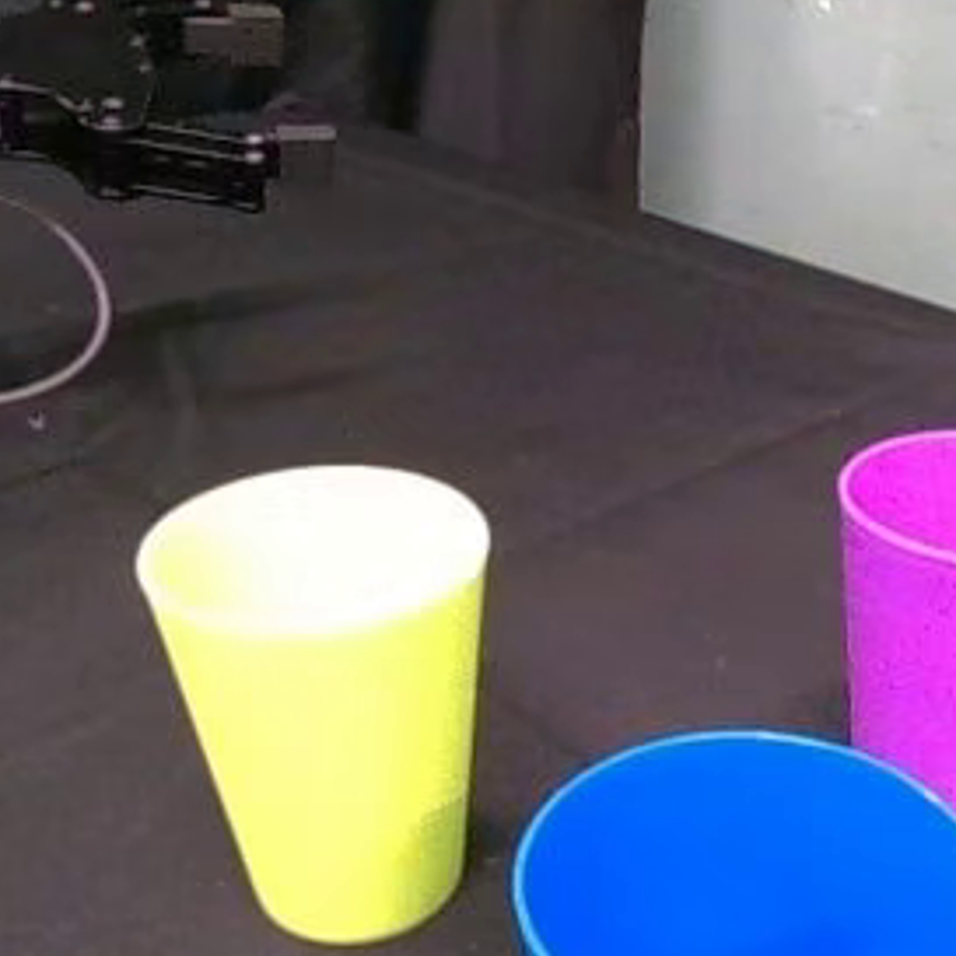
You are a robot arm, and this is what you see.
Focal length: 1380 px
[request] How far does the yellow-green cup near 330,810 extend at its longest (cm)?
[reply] 9.5
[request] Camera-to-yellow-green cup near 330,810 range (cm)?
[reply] 25.5
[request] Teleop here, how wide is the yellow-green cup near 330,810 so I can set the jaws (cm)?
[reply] 5.2
